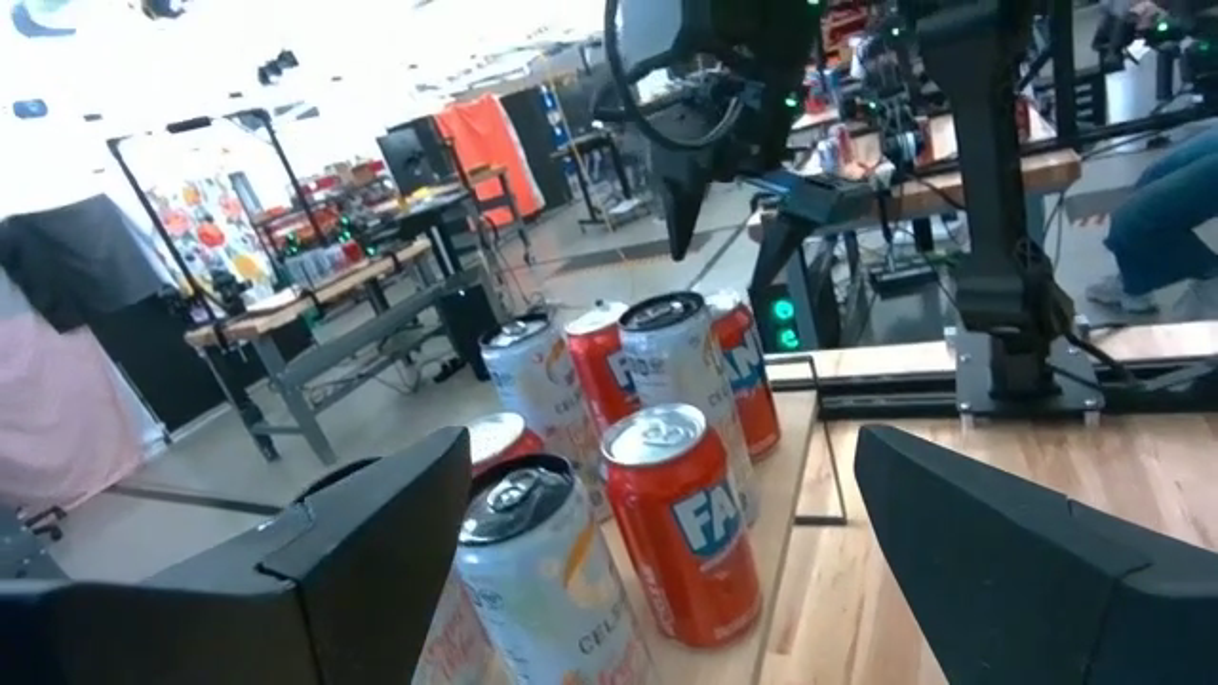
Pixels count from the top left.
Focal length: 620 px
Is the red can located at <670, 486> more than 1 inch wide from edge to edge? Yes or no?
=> Yes
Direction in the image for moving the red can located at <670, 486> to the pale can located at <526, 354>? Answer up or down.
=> Up
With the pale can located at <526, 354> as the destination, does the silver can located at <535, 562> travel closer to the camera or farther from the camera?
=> Farther
